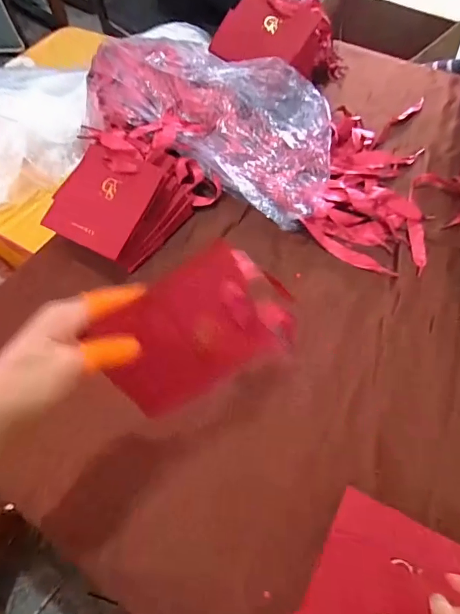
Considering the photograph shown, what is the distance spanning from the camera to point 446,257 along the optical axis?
54.6 cm

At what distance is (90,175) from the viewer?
565 mm

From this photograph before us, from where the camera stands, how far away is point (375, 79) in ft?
2.568

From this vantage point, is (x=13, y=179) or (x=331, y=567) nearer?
(x=331, y=567)

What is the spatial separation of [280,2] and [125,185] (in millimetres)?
450

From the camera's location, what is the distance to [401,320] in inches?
19.90

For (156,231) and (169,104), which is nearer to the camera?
(156,231)

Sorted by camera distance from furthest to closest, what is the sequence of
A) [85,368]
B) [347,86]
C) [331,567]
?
[347,86] → [331,567] → [85,368]

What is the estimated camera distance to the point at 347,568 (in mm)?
366

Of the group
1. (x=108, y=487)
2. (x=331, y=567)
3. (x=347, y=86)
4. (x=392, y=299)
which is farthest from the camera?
(x=347, y=86)

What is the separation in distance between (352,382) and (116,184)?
1.332ft

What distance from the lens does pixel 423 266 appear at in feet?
1.782

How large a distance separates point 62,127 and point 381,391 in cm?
72.1

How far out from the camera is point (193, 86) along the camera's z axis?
649mm

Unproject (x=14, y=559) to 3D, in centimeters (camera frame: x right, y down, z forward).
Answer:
(-45.0, 52.7, 83.2)

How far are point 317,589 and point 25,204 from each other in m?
0.737

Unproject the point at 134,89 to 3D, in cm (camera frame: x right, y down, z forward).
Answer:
(-15.4, -35.1, 64.4)

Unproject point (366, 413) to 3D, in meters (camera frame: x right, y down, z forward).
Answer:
(0.154, 0.121, 0.449)

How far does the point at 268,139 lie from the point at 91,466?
1.713ft

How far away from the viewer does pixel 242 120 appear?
2.081 feet

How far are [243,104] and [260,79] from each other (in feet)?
0.157

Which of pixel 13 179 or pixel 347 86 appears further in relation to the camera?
pixel 347 86

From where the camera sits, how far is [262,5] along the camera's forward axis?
2.262 feet
